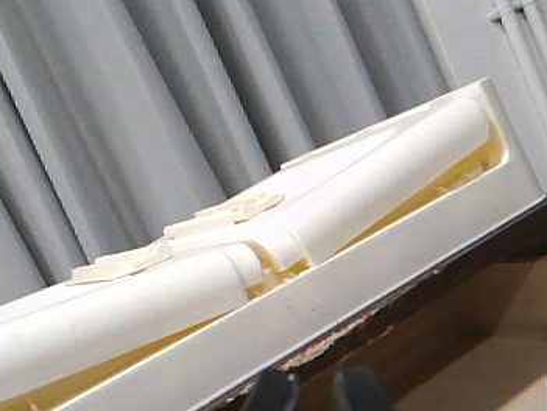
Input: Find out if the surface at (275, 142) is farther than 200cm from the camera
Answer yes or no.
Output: No
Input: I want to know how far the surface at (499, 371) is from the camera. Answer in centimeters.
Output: Roughly 43.8cm
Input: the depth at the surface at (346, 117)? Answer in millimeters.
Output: Roughly 1034mm
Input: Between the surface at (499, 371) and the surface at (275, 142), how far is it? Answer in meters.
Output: Roughly 0.580m
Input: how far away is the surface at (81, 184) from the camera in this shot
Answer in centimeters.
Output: Roughly 85.1cm
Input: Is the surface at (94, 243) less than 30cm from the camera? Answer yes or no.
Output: No
